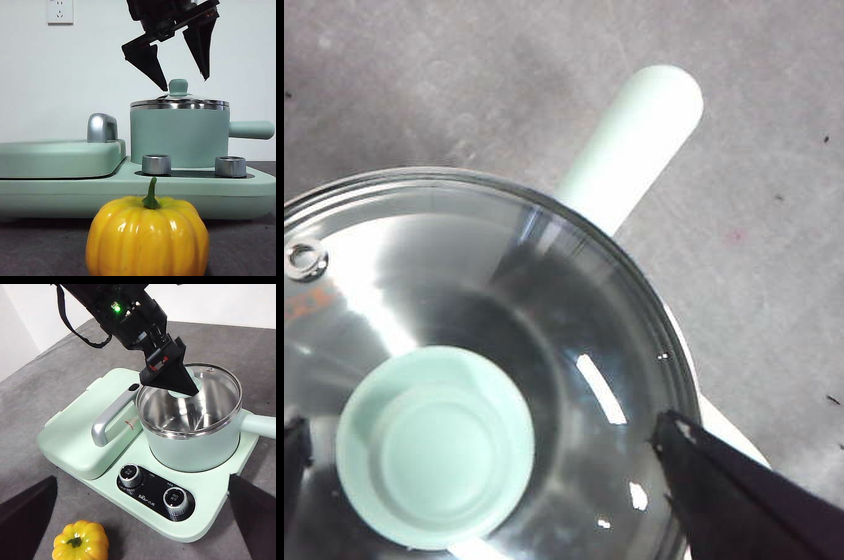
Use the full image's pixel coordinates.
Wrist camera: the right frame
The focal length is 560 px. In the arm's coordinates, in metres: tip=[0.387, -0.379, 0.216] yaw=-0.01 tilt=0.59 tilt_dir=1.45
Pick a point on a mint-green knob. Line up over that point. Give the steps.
Mint-green knob: pixel (436, 448)
Spot straight below the gripper: (488, 431)
Error right in the image ≈ -0.011 m
Error up in the image ≈ -0.003 m
Image right, in the arm's axes = (cos(yaw), sin(yaw)) = (cos(-0.01), sin(-0.01)) = (1.000, -0.010)
Image up, in the arm's axes = (-sin(yaw), cos(yaw)) = (0.010, 1.000)
Move = error right × image right + error up × image up = -0.011 × (1.000, -0.010) + (-0.003) × (0.010, 1.000) = (-0.011, -0.003) m
Goal = tip + move = (0.387, -0.379) + (-0.011, -0.003) = (0.376, -0.382) m
Distance to move = √((-0.011)² + (-0.003)²) = 0.011 m
Lined up already (within 0.02 m)? 0.011 < 0.02, so yes
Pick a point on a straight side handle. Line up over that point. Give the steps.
Straight side handle: pixel (630, 148)
Spot straight below the gripper: (488, 431)
Error right in the image ≈ 0.056 m
Error up in the image ≈ 0.099 m
Image right, in the arm's axes = (cos(yaw), sin(yaw)) = (cos(-0.01), sin(-0.01)) = (1.000, -0.010)
Image up, in the arm's axes = (-sin(yaw), cos(yaw)) = (0.010, 1.000)
Move = error right × image right + error up × image up = 0.056 × (1.000, -0.010) + 0.099 × (0.010, 1.000) = (0.057, 0.098) m
Goal = tip + move = (0.387, -0.379) + (0.057, 0.098) = (0.444, -0.281) m
Distance to move = √(0.057² + 0.098²) = 0.113 m
Lined up already (within 0.02 m)? 0.113 ≥ 0.02, so no
